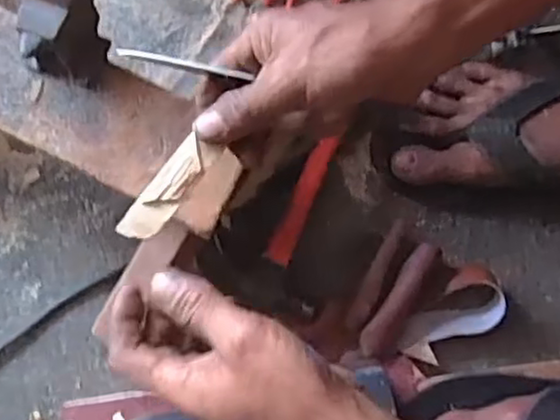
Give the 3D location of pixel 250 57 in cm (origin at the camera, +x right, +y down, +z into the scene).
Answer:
(-1.8, -8.8, 39.7)

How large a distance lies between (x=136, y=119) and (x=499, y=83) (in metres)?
0.311

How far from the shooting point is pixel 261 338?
0.333 m

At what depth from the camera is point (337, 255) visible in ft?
1.970

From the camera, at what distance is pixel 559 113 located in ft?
1.861

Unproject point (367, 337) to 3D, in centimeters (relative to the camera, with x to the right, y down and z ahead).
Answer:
(6.8, 10.1, 55.6)

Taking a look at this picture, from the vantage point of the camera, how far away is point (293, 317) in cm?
57.6

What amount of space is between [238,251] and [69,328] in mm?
153

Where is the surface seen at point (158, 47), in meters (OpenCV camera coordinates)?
(-0.110, -0.146, 0.611)

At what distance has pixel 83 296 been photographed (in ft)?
1.860

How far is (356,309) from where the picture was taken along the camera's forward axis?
572mm

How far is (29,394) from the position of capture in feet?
1.806

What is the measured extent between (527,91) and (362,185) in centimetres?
15.7

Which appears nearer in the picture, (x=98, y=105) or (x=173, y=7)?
(x=98, y=105)

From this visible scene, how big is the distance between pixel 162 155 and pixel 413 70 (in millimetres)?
183

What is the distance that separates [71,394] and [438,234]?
0.334 metres

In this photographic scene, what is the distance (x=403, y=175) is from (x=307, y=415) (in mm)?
299

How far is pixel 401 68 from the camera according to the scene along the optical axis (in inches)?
14.63

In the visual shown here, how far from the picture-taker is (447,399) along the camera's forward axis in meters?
0.550
